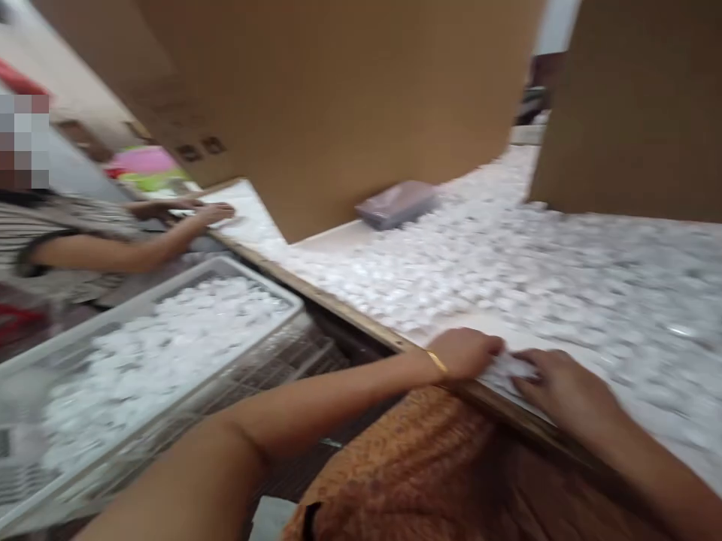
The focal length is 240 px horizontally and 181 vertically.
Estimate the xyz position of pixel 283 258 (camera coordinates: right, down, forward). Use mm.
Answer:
(-195, -39, 589)

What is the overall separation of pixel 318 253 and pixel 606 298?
546 millimetres

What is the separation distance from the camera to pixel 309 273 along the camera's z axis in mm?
532

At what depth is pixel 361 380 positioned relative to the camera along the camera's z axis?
252 millimetres

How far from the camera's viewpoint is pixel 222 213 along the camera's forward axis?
2.451 feet

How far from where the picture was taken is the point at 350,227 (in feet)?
2.105

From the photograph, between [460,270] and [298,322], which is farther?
[298,322]

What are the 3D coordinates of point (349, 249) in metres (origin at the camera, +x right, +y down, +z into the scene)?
(-0.029, -0.069, 0.580)

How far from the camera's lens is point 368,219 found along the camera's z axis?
2.004 feet

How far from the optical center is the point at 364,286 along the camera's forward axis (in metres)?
0.474

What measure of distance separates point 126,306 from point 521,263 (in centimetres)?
99.1

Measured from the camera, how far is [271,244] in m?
0.630

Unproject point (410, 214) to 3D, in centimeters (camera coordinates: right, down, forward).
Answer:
(13.0, -19.6, 62.9)

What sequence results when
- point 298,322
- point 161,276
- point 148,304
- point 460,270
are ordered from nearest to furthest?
point 460,270
point 298,322
point 148,304
point 161,276

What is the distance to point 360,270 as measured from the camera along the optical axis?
513 mm

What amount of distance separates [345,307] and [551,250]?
16.23 inches

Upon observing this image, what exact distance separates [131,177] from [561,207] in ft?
6.151

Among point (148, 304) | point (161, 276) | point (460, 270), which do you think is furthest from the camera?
point (161, 276)

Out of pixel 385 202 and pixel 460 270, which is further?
pixel 385 202

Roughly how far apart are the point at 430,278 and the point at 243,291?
0.546 m

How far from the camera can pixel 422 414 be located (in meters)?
0.419

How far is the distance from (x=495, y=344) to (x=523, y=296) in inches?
6.13
